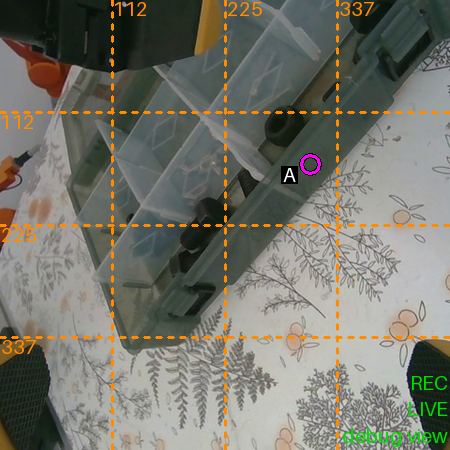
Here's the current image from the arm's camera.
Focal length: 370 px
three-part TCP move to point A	4.6 centimeters to the right; 1.1 centimeters up; 12.9 centimeters forward.
